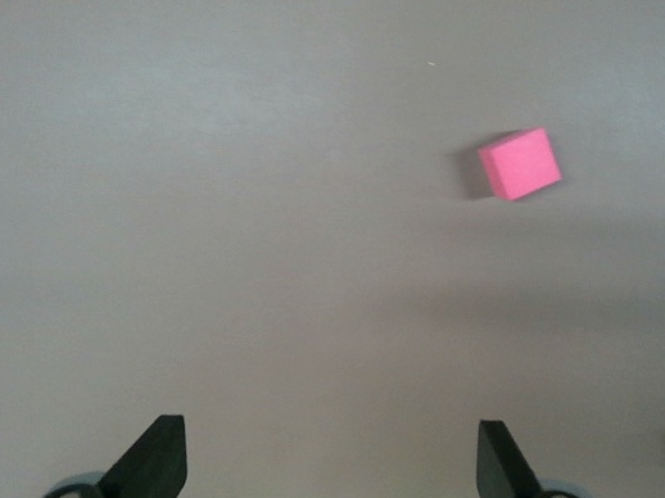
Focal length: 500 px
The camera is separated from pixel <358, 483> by sixty-seven centimetres.
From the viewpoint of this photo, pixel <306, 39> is fifty-seven centimetres away.
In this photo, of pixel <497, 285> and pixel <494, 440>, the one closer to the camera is pixel <494, 440>.
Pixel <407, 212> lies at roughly sixty centimetres from the camera.
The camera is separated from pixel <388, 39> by fifty-six centimetres.
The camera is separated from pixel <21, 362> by sixty-seven centimetres.
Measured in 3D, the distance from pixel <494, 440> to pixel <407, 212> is forty-eight centimetres.
